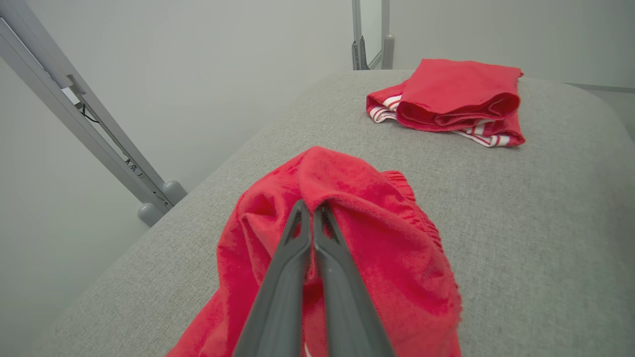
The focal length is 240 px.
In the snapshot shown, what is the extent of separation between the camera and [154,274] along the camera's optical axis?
24.0 cm

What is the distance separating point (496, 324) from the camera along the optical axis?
0.528 ft

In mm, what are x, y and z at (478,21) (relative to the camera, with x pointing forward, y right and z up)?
(783, 532, 499)

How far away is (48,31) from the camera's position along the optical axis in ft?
1.114

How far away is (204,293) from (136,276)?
94 millimetres

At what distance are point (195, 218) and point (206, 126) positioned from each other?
0.381m

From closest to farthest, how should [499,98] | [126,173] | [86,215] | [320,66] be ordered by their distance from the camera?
[499,98] < [86,215] < [126,173] < [320,66]

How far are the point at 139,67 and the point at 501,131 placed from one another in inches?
23.81

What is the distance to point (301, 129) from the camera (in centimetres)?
41.7

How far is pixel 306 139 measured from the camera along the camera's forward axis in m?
0.385

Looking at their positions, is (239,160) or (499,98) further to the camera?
(239,160)

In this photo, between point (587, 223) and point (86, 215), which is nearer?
point (587, 223)

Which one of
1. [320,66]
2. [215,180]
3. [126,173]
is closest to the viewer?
[215,180]

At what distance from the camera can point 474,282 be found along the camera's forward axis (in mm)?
181

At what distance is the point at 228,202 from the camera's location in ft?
0.985

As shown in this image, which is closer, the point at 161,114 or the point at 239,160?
the point at 239,160

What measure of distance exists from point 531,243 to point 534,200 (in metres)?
0.056

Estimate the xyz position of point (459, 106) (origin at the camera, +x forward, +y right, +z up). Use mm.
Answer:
(303, 176, 82)

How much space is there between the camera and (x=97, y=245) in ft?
1.515

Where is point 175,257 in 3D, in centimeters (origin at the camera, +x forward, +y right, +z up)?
(25.2, -14.6, -8.7)

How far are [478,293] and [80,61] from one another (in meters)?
0.610

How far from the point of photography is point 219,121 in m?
0.634

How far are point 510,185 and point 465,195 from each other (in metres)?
0.052
